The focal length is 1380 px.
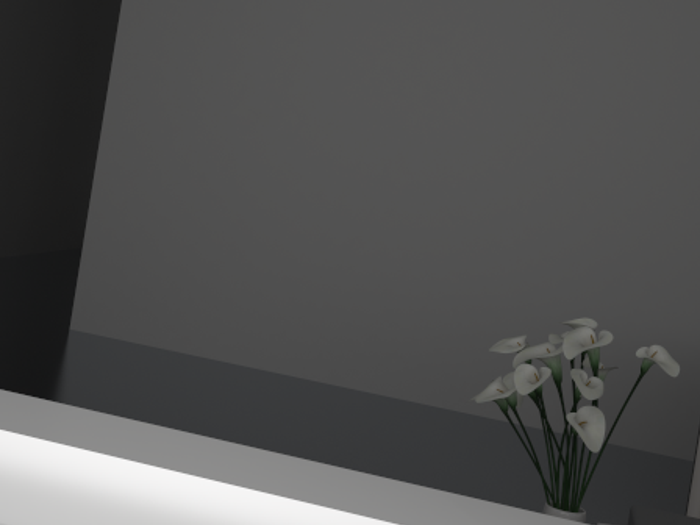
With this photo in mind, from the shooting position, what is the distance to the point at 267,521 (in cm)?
87

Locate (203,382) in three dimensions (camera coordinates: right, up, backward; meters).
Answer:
(-0.65, -0.53, -6.17)

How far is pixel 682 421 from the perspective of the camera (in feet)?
21.0

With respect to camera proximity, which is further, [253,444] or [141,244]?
[141,244]

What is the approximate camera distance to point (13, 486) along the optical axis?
90 cm

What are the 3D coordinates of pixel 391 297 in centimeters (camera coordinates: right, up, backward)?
(19, -16, -661)

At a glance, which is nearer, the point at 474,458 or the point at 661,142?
the point at 474,458

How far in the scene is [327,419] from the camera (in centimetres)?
585

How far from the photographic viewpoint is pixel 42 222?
32.5 feet

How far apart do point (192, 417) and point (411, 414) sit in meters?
1.25

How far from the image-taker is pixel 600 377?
366 cm

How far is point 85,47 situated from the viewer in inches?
396

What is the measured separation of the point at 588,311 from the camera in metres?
6.46

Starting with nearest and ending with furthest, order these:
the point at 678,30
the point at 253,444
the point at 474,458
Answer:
the point at 253,444 → the point at 474,458 → the point at 678,30

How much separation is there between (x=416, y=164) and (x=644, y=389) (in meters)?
1.43

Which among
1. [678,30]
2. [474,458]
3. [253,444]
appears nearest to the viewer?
[253,444]

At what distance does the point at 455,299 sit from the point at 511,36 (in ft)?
4.10

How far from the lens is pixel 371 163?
21.6ft

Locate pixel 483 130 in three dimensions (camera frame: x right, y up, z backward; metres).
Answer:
(0.62, 0.62, -6.49)

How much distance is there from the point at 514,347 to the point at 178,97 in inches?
136

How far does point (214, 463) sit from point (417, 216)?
5.67 meters

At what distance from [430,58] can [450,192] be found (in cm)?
64

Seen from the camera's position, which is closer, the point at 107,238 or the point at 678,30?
the point at 678,30
